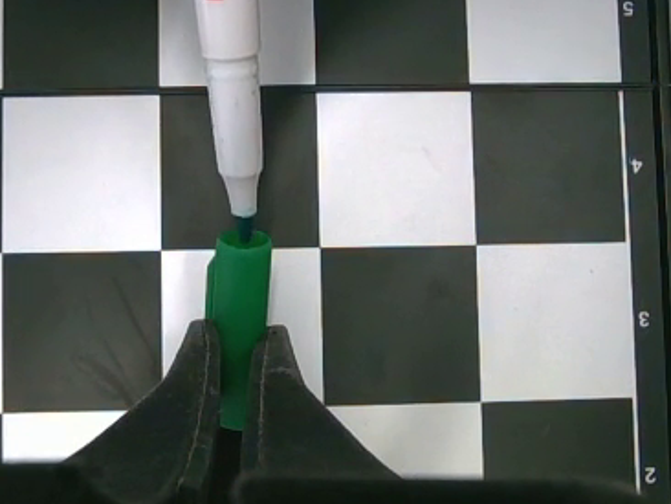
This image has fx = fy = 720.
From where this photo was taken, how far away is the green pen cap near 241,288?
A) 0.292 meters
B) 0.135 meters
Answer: B
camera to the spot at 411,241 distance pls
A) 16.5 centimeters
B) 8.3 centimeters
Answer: A
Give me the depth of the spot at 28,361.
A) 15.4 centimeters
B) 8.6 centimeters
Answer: A
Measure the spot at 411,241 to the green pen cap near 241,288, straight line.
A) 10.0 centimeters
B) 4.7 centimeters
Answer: B
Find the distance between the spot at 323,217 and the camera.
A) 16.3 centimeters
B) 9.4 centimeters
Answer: A
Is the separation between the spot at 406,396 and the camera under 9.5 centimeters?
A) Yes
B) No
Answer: B
